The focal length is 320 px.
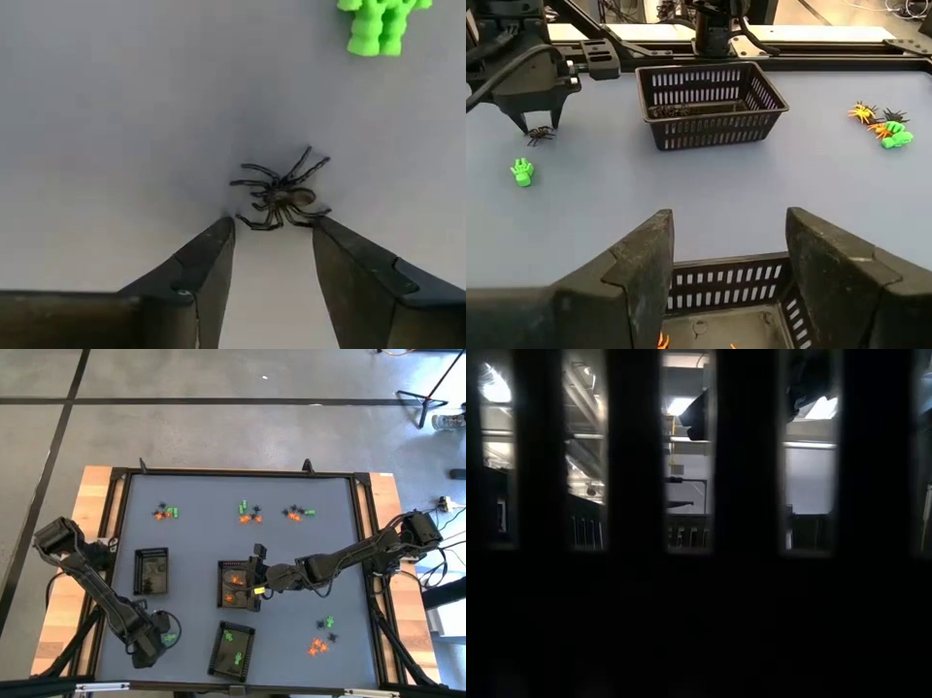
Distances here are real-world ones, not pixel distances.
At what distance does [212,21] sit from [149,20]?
1.6 cm

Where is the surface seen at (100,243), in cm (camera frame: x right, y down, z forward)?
(-4.5, 2.4, 10.7)

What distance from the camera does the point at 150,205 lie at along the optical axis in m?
0.102

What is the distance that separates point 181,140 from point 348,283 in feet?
0.195

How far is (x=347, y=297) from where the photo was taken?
7.5cm

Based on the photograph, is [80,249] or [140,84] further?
[80,249]

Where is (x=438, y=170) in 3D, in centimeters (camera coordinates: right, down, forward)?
(6.7, -0.1, 10.2)

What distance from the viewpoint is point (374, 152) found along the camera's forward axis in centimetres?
9.8

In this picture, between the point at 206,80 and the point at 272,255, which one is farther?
the point at 272,255

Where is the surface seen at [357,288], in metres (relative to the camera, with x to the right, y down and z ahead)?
(0.028, 0.025, 0.069)

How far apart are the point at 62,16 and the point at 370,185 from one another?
10.1 cm

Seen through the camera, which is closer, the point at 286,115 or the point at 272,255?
the point at 286,115

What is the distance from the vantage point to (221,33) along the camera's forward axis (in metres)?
0.082

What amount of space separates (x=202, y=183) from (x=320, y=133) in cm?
4.0

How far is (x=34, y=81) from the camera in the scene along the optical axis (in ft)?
0.279

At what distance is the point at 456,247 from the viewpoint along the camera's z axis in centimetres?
11.6

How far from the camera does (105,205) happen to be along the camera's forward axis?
0.334ft

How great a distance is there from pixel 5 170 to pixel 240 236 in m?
0.077

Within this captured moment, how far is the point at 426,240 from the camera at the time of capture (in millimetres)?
114

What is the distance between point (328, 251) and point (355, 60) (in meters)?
0.053

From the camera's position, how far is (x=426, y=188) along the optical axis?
0.105m
